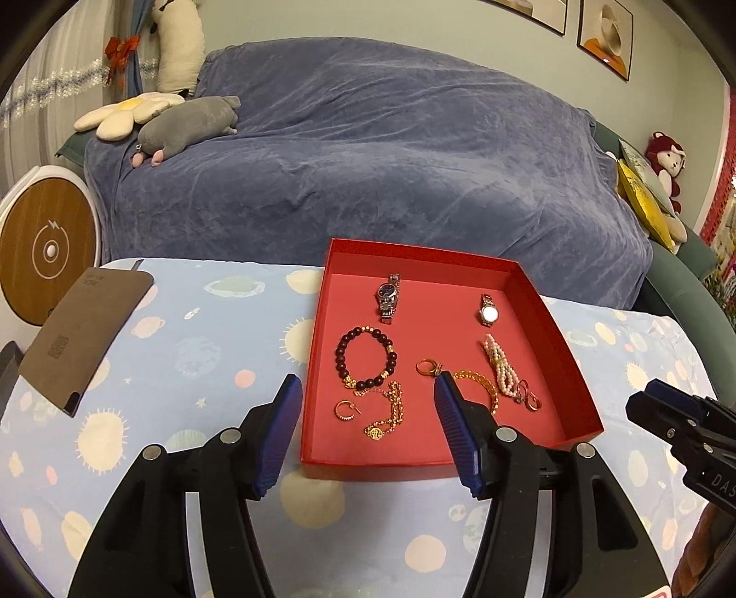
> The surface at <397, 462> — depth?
around 191 mm
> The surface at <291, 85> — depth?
around 906 mm
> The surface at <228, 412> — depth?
around 199 mm
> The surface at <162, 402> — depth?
around 189 mm
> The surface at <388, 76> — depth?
around 835 mm
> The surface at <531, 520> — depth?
around 42 mm
